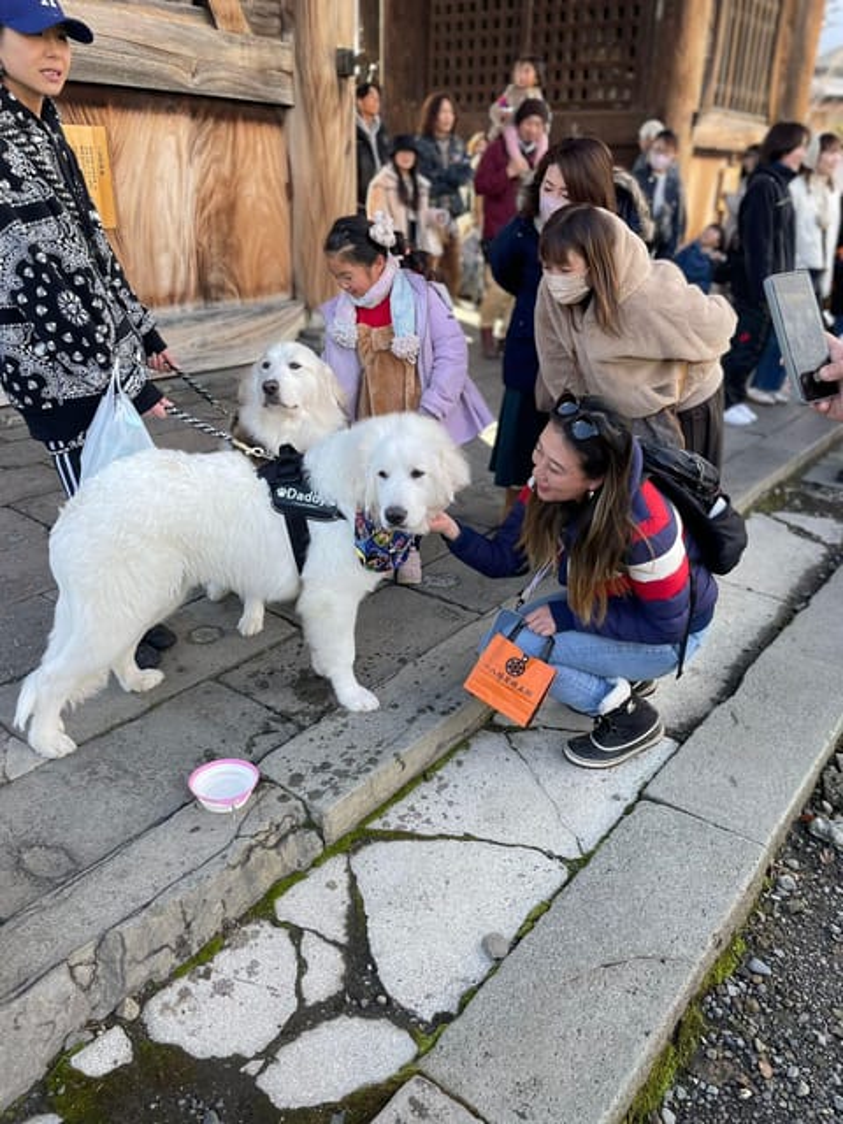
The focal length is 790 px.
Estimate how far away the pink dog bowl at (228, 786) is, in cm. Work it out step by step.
Opposite edges: (187, 783), (258, 783)
Actual size ≈ 23.7 cm
Size in pixels = 258 - 187 = 71 px
Distance = focal length * actual size / size in pixels = 790 * 23.7 / 71 = 263.7 cm
